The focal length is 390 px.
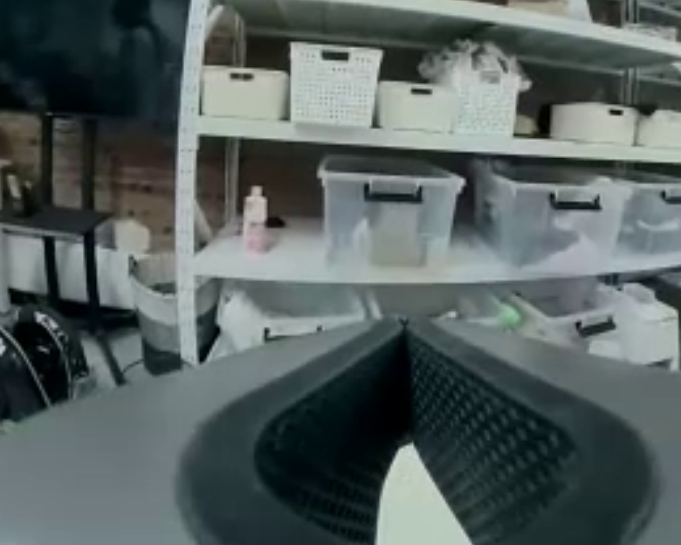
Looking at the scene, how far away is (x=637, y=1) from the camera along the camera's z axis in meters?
1.383

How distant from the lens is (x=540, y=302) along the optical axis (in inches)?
56.94

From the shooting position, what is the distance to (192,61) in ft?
3.293

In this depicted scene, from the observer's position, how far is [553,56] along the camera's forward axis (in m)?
1.403

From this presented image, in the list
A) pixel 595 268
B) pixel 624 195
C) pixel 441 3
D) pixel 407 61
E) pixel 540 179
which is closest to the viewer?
pixel 441 3

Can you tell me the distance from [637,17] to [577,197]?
4.682 ft

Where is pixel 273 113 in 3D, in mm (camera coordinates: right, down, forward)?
(-202, -440, 1069)

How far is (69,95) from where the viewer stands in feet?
3.955

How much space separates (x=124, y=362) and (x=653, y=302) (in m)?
2.200

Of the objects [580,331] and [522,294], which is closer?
[580,331]

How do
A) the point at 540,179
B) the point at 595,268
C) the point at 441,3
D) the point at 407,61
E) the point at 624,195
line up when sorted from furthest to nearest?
the point at 407,61 > the point at 540,179 > the point at 595,268 > the point at 624,195 > the point at 441,3

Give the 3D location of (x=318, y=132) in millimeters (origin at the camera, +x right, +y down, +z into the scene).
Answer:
(-71, -392, 1083)

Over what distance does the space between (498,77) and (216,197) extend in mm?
1314

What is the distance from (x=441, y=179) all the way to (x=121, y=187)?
59.63 inches

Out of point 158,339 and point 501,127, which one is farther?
point 158,339

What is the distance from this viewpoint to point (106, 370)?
1.592m

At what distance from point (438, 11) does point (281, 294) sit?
3.483ft

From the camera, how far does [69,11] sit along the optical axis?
42.77 inches

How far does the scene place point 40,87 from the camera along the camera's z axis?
1.196 metres

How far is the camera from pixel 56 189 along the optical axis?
1774 mm

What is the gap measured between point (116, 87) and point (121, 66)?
7.4cm

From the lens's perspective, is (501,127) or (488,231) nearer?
(501,127)

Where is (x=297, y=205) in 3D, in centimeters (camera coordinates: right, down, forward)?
(-20.0, -29.6, 180.8)
